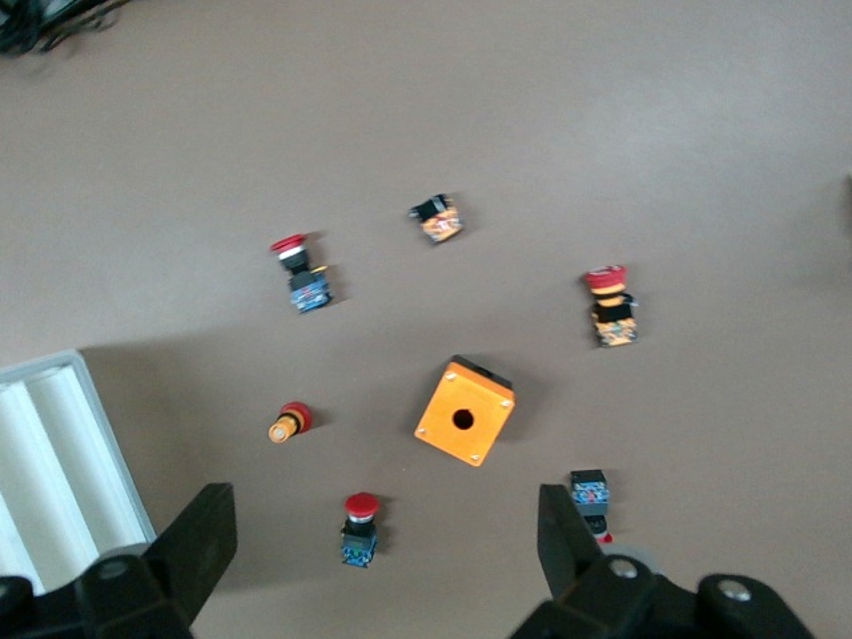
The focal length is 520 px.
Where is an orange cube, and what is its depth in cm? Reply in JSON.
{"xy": [463, 413], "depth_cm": 50.9}
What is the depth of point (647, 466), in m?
0.546
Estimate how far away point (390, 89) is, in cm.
50.8
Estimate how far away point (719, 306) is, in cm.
50.3
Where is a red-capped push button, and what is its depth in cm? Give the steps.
Position in the image: (360, 527)
Opposite edges: (357, 566), (362, 493)
Size in pixels = sqrt((362 - 357)^2 + (566 - 493)^2) = 73 px
Real size ≈ 8.3 cm
Depth = focal length * real size / size in pixels = 520 * 8.3 / 73 = 59.1 cm
